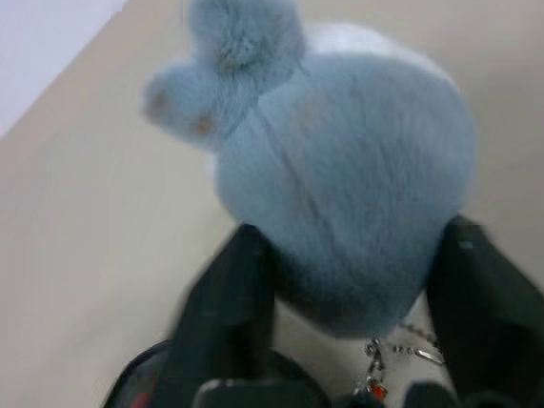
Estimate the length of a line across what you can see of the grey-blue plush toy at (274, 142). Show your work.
Real span ≈ 6.5 cm
Edge pixels: (151, 81), (443, 227)
Span in the image = √((443 - 151)² + (227 - 81)²) = 326 px
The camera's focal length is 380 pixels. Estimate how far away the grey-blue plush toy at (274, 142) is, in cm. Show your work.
Depth = focal length · real span / span in the image = 380 · 6.5 / 326 = 7.6 cm
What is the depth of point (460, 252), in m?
0.070
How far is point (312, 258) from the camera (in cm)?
7.5
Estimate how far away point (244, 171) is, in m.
0.075
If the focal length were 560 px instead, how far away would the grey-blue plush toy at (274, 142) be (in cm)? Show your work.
Depth = focal length · real span / span in the image = 560 · 6.5 / 326 = 11.2 cm
